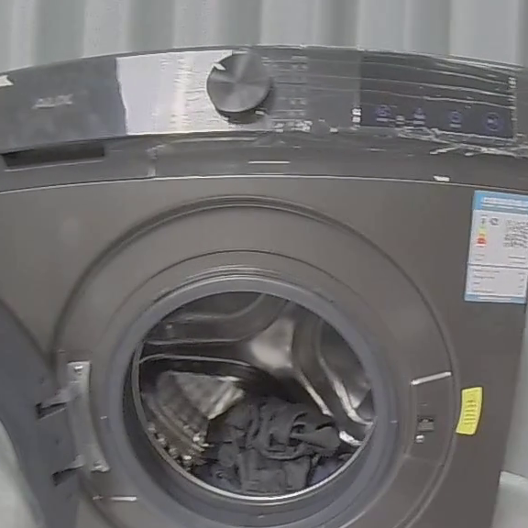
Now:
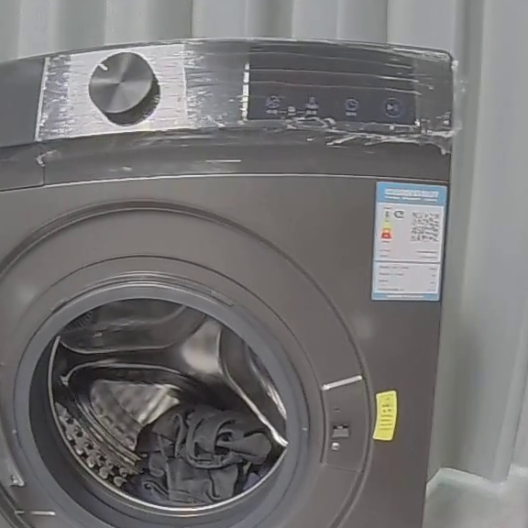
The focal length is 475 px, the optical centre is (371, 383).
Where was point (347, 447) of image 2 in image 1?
[431, 440]
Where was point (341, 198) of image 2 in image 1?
[441, 203]
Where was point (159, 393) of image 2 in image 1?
[222, 386]
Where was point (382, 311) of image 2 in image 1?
[473, 311]
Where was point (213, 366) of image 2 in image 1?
[281, 360]
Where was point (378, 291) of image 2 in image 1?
[470, 293]
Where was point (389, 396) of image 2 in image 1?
[474, 392]
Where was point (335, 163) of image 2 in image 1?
[436, 171]
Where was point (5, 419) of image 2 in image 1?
[95, 405]
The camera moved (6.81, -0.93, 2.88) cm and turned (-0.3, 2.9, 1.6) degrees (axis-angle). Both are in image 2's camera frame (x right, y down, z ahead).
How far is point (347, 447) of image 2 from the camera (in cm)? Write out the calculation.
Same point in image 1: (431, 440)
Lens distortion: small
Without the rotation = (431, 440) rotated by (0.3, -2.9, -1.6) degrees = (408, 436)
Shift in x = 408 - 347 = 61 px
Pixels from centre = 408 - 371 = 37 px
Depth = (focal length · move right - pixels from centre · move ahead) / shift = (475 · 6.81 - 37 · 2.88) / 61 = (3234.75 - 106.56) / 61 = 3128.19 / 61 = 51.3 cm
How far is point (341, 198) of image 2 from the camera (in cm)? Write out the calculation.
Same point in image 1: (441, 203)
Lens distortion: too large to triangulate
Estimated depth ≈ 41.6 cm
